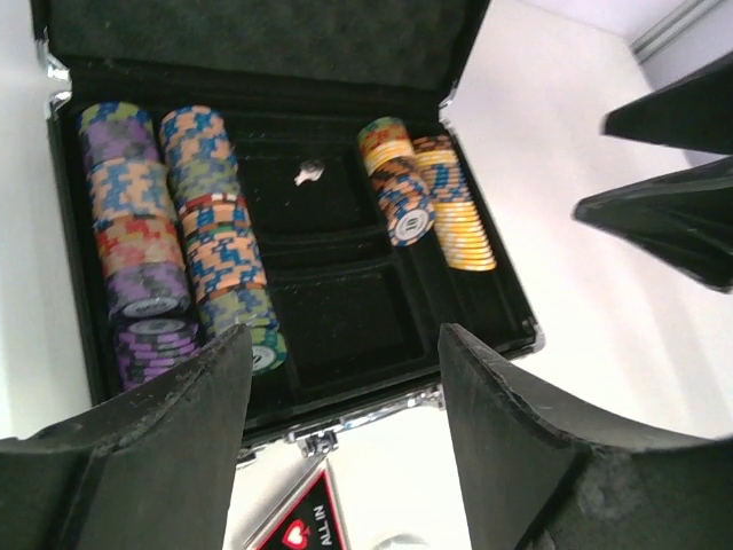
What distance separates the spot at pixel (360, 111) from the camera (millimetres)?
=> roughly 366 mm
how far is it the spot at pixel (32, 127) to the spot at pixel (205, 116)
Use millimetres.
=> roughly 102 mm
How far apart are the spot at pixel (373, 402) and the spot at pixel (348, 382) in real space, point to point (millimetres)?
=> roughly 20 mm
